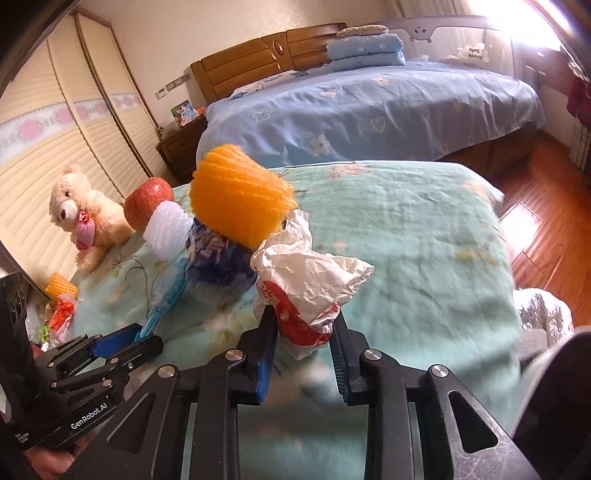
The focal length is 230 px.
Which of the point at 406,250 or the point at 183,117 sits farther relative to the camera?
the point at 183,117

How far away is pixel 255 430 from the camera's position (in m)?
0.10

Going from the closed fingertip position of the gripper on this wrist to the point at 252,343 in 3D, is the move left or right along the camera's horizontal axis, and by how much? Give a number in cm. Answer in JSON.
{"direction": "left", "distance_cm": 2.0}

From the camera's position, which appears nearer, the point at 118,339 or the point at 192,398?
the point at 192,398

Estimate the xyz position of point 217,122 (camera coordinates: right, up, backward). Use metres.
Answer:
(-0.203, 0.324, -0.466)

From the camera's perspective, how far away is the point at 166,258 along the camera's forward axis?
218 millimetres

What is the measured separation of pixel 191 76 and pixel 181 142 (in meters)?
0.76

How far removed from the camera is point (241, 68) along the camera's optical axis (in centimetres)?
162.8

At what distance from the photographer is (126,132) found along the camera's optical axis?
3.617 ft

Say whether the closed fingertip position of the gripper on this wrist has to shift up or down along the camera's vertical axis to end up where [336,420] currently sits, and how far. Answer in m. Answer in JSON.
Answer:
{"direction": "down", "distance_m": 0.050}

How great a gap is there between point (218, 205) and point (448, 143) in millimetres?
662

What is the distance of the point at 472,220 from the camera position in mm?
146

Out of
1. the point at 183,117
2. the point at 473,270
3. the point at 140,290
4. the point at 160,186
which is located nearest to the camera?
the point at 473,270

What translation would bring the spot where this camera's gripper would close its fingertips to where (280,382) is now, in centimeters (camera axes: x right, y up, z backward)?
(-1.2, -3.7, 1.3)

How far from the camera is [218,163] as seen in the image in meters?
0.13

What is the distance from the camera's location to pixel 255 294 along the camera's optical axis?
0.17 m

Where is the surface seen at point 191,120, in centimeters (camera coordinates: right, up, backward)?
(-102.1, 124.9, -168.7)

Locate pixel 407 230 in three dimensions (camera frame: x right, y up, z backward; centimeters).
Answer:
(8.5, 1.9, -16.4)

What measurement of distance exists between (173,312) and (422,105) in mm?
633

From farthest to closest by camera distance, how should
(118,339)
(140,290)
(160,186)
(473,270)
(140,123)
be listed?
1. (140,123)
2. (160,186)
3. (140,290)
4. (118,339)
5. (473,270)

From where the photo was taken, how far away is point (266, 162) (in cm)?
39.0

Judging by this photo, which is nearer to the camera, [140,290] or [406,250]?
[406,250]

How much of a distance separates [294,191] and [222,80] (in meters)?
2.27

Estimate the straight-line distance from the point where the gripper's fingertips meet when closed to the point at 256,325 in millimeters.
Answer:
42

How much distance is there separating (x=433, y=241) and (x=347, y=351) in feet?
0.38

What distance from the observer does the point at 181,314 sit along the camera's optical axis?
0.597 feet

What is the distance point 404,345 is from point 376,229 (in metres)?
0.10
